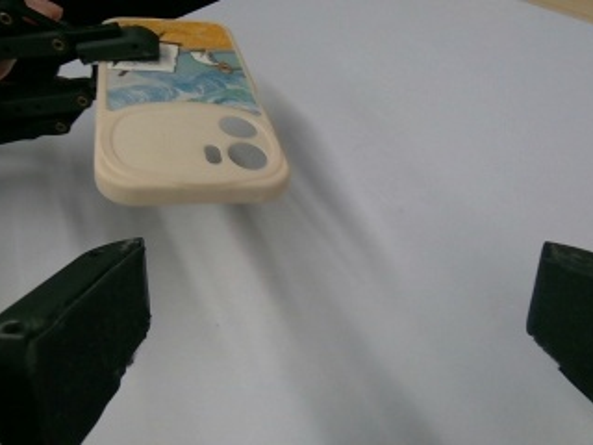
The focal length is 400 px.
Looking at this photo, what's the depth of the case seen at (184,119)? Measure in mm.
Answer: About 184 mm.
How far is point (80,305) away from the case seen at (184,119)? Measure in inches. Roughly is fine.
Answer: Around 5 in, point to point.
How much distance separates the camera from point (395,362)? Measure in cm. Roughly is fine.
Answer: Looks like 19 cm.
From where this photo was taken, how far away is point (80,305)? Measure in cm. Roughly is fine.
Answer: About 7 cm.
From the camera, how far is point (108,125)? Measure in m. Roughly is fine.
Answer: Estimated at 0.17 m.
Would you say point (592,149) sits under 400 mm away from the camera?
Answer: Yes
